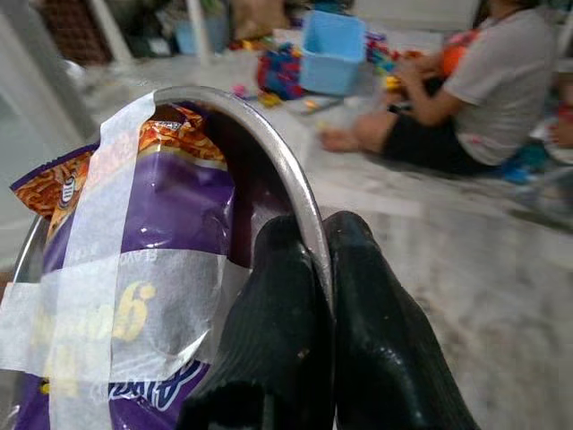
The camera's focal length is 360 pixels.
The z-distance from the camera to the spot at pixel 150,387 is 9.2 cm.
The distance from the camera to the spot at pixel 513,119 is 94.3 cm.
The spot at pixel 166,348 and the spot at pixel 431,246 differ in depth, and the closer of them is the spot at pixel 166,348.
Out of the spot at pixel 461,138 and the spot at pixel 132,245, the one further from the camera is the spot at pixel 461,138.
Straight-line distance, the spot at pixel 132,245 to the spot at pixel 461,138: 109.6 cm.
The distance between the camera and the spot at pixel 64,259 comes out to 12.1 cm.
